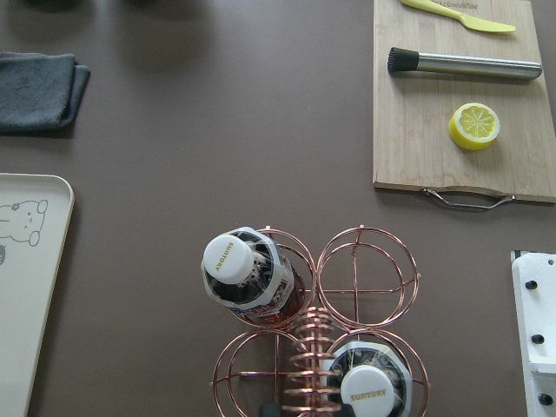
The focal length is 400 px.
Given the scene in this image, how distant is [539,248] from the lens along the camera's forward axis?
1.628 ft

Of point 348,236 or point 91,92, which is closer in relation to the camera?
point 348,236

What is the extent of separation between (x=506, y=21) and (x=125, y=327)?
27.09 inches

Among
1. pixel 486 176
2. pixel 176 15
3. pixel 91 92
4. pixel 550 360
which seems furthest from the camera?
pixel 176 15

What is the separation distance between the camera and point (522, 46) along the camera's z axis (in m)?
0.60

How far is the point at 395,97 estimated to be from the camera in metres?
0.56

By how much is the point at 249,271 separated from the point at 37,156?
1.298ft

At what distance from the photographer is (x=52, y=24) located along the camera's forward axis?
23.76 inches

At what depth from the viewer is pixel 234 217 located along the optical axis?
503 millimetres

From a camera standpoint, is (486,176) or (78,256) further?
(486,176)

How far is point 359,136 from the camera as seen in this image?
546 mm

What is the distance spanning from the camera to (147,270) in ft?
1.57

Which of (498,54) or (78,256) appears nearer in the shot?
(78,256)

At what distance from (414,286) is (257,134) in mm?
278

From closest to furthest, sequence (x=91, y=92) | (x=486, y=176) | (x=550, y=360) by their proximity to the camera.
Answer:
(x=550, y=360) → (x=486, y=176) → (x=91, y=92)

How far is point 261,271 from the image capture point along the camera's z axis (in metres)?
0.30

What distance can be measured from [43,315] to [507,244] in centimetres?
55.1

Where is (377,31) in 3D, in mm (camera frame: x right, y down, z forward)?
(148, -267, 602)

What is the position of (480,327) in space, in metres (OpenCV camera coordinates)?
(0.232, 0.133, 0.462)

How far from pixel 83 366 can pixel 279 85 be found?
1.406ft

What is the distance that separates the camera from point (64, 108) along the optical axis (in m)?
0.54

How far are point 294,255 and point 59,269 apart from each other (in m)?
0.28

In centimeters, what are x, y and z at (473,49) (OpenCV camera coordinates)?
(28.8, -24.0, 59.7)
